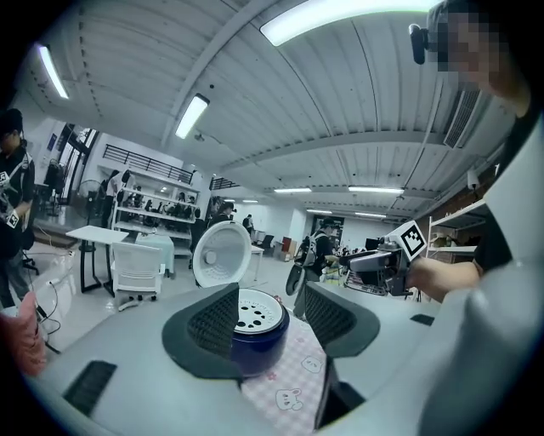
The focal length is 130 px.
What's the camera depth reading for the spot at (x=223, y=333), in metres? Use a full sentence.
The spot at (x=223, y=333) lies at roughly 0.07 m from the camera.
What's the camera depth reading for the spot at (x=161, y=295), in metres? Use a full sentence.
The spot at (x=161, y=295) lies at roughly 1.33 m from the camera.
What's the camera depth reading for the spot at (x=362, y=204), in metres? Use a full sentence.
The spot at (x=362, y=204) lies at roughly 4.24 m from the camera.
